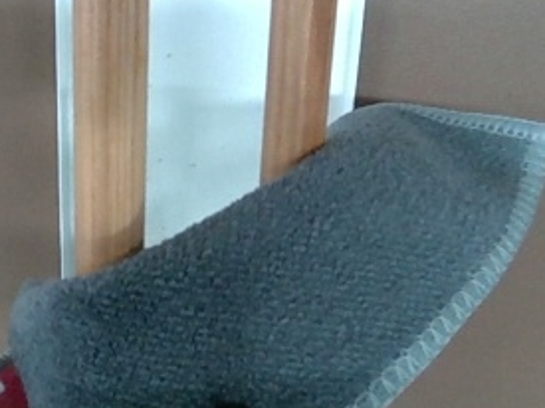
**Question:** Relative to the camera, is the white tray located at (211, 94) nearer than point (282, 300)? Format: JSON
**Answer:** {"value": false}

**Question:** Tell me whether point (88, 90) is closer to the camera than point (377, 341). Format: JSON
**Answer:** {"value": true}

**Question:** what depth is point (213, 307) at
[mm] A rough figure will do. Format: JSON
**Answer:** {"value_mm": 157}

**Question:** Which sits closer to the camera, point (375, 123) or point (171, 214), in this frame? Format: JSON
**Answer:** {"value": "point (375, 123)"}

